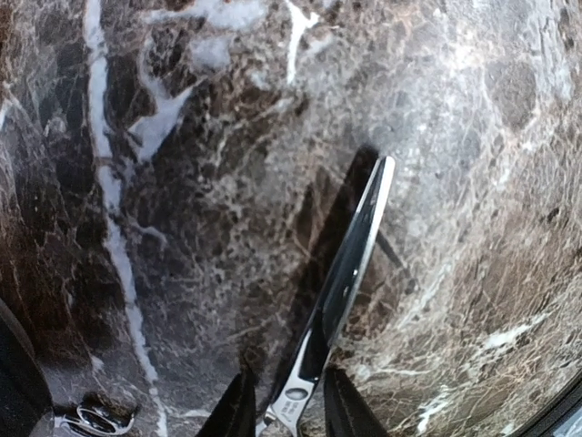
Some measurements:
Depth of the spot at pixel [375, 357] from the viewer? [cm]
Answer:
The camera is 9 centimeters from the spot at pixel [375, 357].
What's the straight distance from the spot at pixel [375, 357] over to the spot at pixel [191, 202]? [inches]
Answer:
approx 3 inches
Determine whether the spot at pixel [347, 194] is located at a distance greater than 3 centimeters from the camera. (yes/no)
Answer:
yes
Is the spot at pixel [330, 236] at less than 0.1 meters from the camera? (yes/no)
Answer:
yes
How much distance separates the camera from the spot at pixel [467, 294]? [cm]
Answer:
Somewhere near 8 centimeters.
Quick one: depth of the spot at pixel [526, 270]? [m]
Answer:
I'd say 0.07 meters.
